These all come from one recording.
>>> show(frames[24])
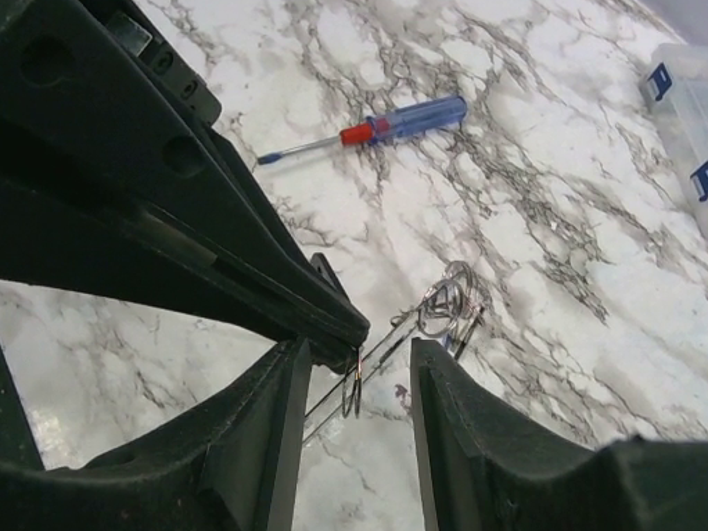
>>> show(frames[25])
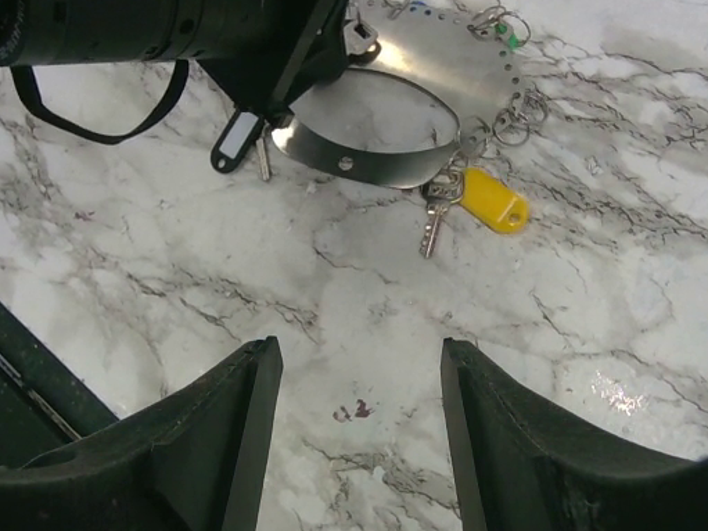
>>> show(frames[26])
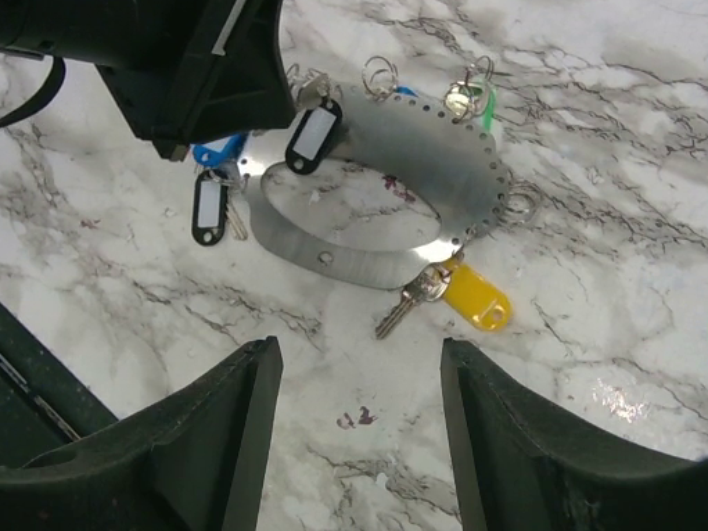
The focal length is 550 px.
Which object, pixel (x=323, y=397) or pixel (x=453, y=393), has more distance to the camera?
Pixel (x=323, y=397) is more distant.
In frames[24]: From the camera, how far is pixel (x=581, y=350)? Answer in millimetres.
The depth is 391mm.
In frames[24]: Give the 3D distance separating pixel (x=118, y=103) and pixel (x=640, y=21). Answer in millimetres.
Looks like 669mm.
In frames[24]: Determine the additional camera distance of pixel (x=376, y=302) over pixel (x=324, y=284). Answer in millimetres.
That's about 236mm.
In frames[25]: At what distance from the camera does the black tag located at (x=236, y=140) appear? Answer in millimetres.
Maybe 332mm.
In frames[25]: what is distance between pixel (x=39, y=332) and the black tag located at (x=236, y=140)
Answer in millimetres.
Roughly 172mm in a straight line.
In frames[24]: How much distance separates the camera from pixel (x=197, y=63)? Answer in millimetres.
It's about 488mm away.
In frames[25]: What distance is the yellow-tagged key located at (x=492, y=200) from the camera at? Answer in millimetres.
Its depth is about 294mm.
